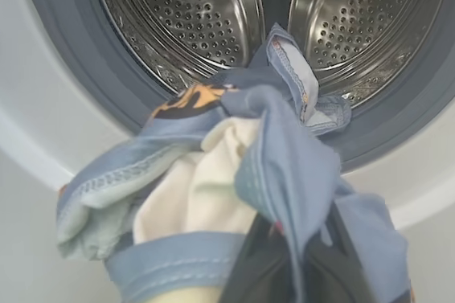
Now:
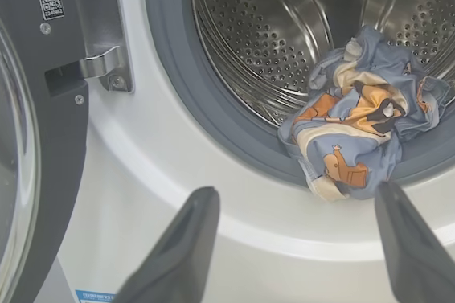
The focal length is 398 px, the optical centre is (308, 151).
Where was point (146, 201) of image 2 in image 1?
[6, 169]
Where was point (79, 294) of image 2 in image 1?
out of view
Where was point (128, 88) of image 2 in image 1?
out of view
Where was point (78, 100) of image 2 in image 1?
out of view
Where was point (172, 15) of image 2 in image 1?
out of view
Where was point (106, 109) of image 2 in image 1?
out of view
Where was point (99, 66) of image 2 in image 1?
out of view
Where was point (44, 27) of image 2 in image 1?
out of view
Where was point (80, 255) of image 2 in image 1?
out of view
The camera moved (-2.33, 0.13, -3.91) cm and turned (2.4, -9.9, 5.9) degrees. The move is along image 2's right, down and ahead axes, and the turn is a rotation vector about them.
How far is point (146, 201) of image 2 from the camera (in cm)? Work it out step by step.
In image 1: (6, 169)
Lens distortion: too large to triangulate
Depth ≈ 38.0 cm
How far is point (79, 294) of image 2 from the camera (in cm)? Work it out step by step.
In image 1: out of view, so can't triangulate
Depth ≈ 45.6 cm
